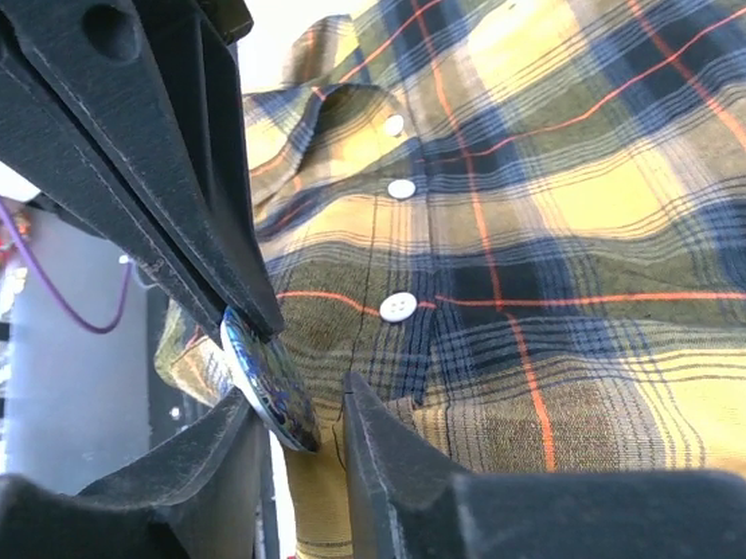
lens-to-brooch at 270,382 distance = 0.13 m.
